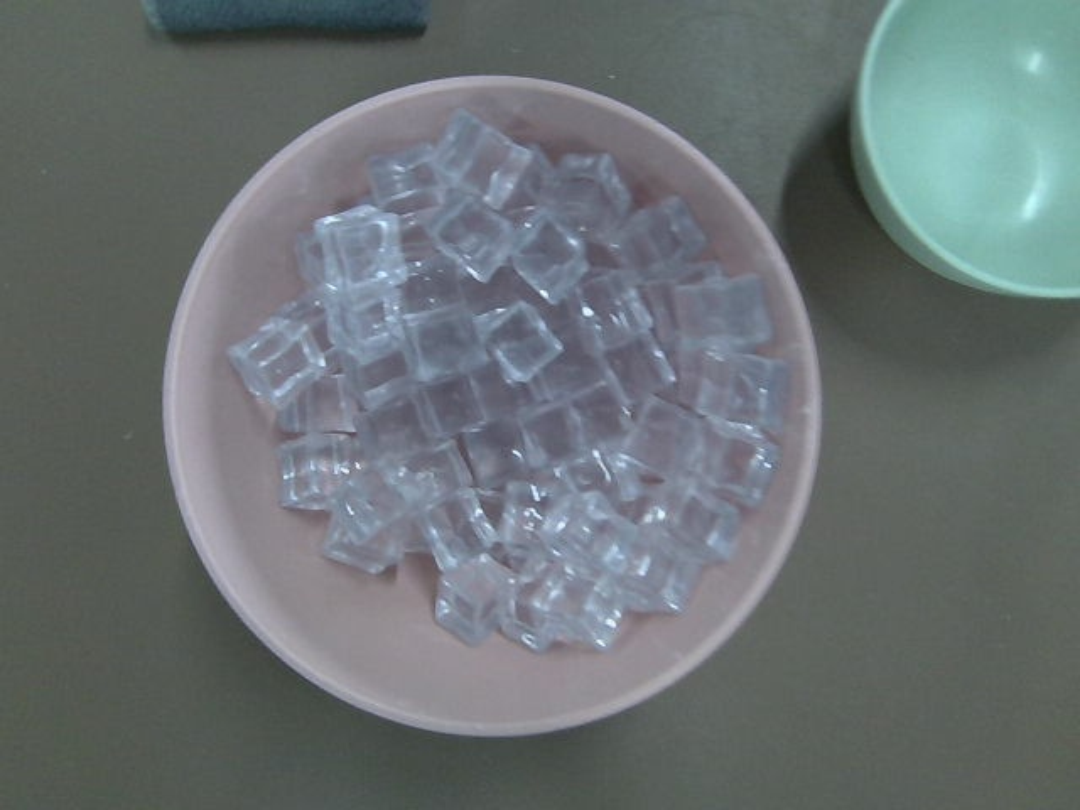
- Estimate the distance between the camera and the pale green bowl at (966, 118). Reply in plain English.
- 0.324 m or so.
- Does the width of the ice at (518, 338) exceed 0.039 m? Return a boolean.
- false
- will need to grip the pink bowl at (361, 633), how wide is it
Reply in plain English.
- Around 0.197 m, I'd say.
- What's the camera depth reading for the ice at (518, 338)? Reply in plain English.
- The depth is 0.276 m.
